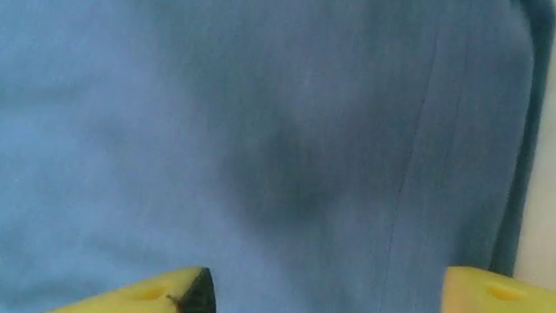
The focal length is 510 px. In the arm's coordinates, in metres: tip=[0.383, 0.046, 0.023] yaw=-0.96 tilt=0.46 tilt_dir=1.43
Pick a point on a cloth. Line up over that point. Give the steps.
Cloth: pixel (296, 115)
Going straight down, the gripper lands at: (349, 262)
Gap right in the picture ≈ -0.011 m
Gap up in the picture ≈ 0.031 m
Picture right, in the arm's axes = (cos(yaw), sin(yaw)) = (cos(-0.96), sin(-0.96)) = (0.574, -0.819)
Picture up, in the arm's axes = (-sin(yaw), cos(yaw)) = (0.819, 0.574)
Move = gap right × picture right + gap up × picture up = -0.011 × (0.574, -0.819) + 0.031 × (0.819, 0.574) = (0.019, 0.027) m
Goal = tip + move = (0.383, 0.046) + (0.019, 0.027) = (0.402, 0.073) m
Length of the move = √(0.019² + 0.027²) = 0.033 m
Lined up before the move (within 0.02 m)? 0.033 ≥ 0.02, so no
